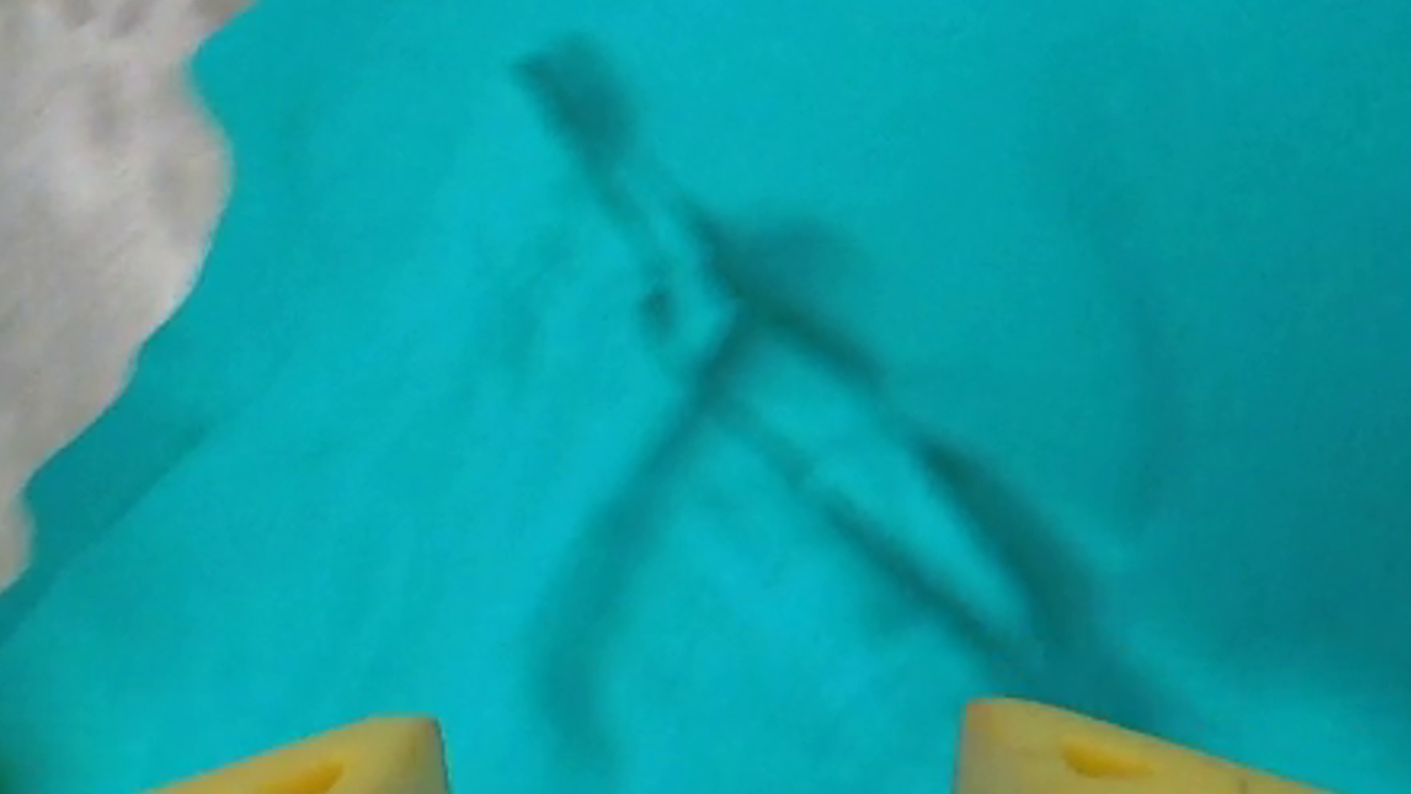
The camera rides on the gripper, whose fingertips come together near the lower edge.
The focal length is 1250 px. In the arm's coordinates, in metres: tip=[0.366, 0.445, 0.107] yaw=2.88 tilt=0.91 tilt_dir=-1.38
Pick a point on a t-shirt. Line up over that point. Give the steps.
T-shirt: pixel (1099, 8)
Where the gripper would land: (1005, 756)
Gap right in the picture: about 0.025 m
Gap up in the picture: about 0.098 m
Picture right, in the arm's axes = (cos(yaw), sin(yaw)) = (cos(2.88), sin(2.88)) = (-0.966, 0.259)
Picture up, in the arm's axes = (-sin(yaw), cos(yaw)) = (-0.259, -0.966)
Move = gap right * picture right + gap up * picture up = 0.025 * (-0.966, 0.259) + 0.098 * (-0.259, -0.966) = (-0.050, -0.088) m
Target = tip + move = (0.366, 0.445) + (-0.050, -0.088) = (0.316, 0.357) m
Length of the move = sqrt((-0.050)^2 + (-0.088)^2) = 0.101 m
Lined up already (within 0.02 m)? 0.101 >= 0.02, so no
